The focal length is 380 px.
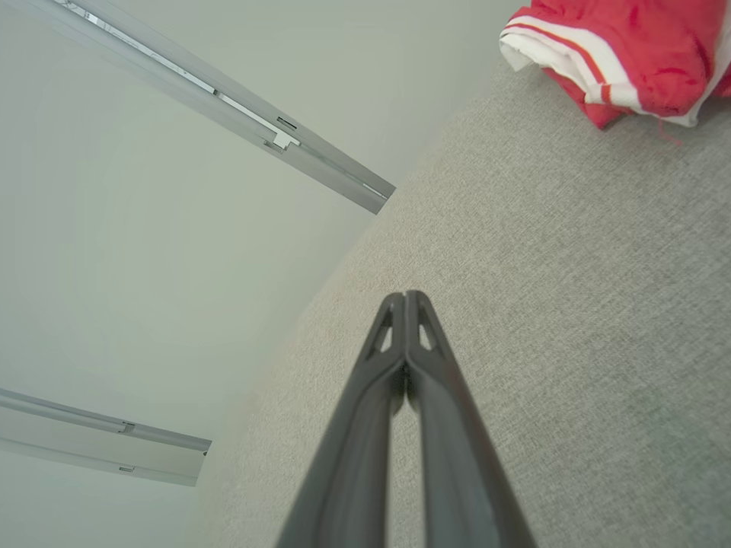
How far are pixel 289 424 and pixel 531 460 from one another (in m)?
0.270

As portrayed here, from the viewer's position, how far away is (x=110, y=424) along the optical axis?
3.444ft

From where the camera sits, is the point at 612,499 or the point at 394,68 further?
the point at 394,68

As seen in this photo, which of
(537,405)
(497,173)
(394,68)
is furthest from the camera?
(394,68)

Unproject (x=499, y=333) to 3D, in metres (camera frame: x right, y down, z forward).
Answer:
(0.070, 0.032, 0.193)

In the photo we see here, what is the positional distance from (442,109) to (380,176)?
0.509ft

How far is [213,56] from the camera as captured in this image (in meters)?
0.559

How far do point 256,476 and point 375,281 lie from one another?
0.242 meters

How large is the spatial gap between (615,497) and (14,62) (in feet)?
2.719

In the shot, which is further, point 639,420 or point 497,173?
point 497,173

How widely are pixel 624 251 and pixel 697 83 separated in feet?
0.224

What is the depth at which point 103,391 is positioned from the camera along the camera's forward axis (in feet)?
3.182

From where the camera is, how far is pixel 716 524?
100mm

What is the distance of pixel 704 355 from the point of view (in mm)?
116

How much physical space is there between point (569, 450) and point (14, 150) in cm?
85.1

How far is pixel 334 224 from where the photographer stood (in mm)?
742

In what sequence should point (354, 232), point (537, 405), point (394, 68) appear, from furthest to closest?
point (354, 232), point (394, 68), point (537, 405)

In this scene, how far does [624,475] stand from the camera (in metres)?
0.125

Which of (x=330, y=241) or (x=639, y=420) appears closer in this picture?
(x=639, y=420)

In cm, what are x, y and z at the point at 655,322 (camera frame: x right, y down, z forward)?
(10.9, 1.8, 13.3)

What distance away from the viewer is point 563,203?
19.0 centimetres

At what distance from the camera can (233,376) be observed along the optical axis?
3.178 feet

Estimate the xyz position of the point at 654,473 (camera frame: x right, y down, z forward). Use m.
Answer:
(0.098, 0.068, 0.118)
